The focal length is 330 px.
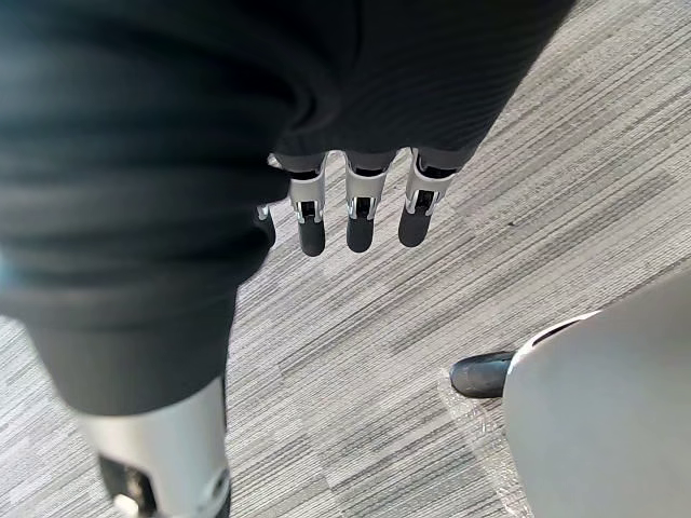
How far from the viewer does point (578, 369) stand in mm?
158

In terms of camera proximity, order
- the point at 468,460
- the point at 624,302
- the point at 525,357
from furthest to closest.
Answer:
the point at 468,460 > the point at 525,357 > the point at 624,302

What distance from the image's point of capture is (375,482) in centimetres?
54.5

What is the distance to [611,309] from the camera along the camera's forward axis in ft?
0.528

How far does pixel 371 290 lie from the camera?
1.991 feet

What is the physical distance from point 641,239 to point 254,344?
682 millimetres

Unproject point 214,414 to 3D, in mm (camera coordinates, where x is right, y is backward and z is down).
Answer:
(-24, -64, 28)

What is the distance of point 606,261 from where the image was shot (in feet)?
1.631

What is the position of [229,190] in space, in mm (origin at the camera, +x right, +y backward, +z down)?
(-17, -51, -13)

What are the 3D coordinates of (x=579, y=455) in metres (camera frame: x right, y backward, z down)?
(0.116, -0.155, 0.088)

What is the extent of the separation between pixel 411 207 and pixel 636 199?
1.786ft

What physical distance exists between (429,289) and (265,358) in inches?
13.59

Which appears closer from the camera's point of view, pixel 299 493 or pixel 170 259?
pixel 170 259

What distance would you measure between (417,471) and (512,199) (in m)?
0.479

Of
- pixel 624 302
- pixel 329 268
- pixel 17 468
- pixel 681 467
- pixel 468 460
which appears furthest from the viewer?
pixel 17 468

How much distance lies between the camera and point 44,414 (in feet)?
2.733

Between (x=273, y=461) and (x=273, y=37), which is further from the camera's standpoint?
(x=273, y=461)

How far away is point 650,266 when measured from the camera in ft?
1.571

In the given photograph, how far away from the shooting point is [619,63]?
0.545 meters

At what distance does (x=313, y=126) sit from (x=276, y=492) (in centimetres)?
68.4

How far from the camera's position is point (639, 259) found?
0.485m

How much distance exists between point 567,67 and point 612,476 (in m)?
0.683

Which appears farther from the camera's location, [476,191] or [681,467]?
[476,191]
